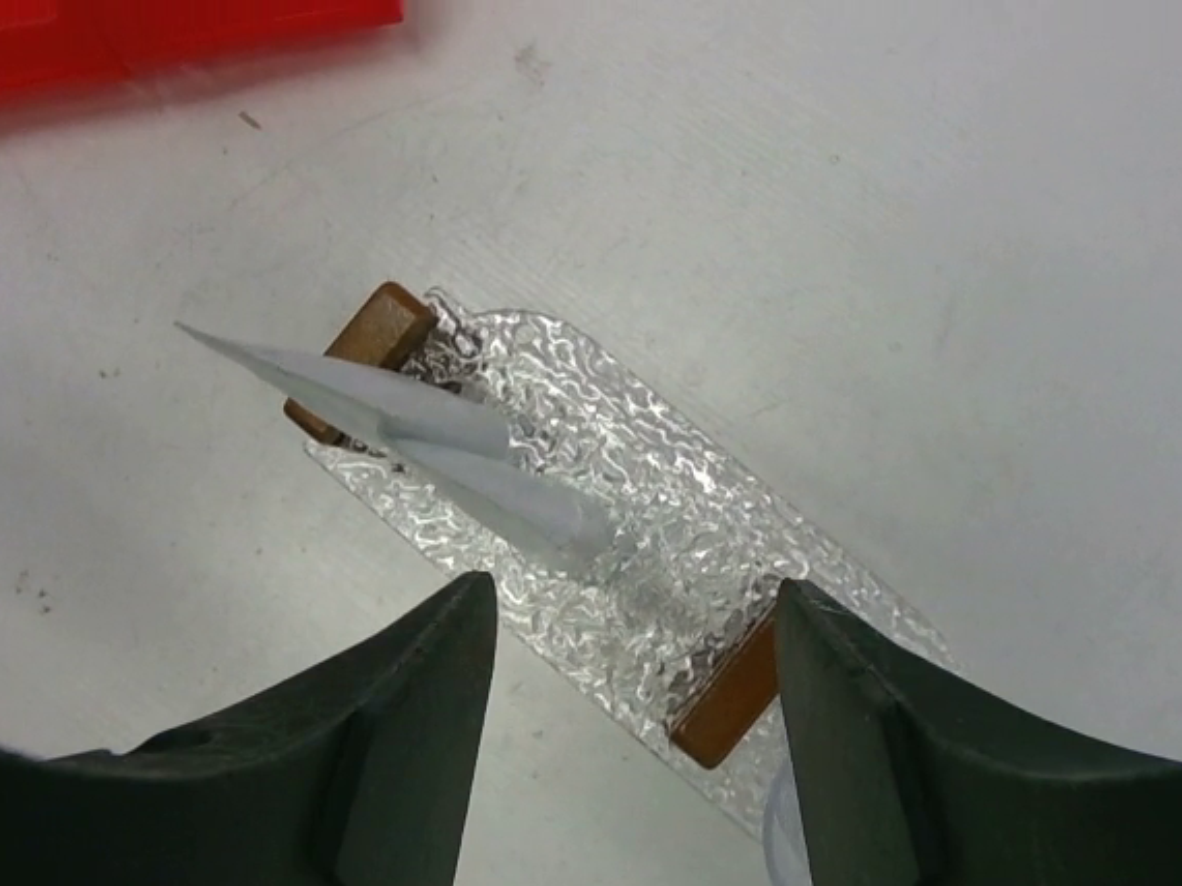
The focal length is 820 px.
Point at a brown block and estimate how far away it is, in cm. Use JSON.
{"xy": [737, 694], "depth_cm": 26.3}
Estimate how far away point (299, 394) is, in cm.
17.9
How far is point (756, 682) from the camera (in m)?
0.264
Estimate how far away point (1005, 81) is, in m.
0.348
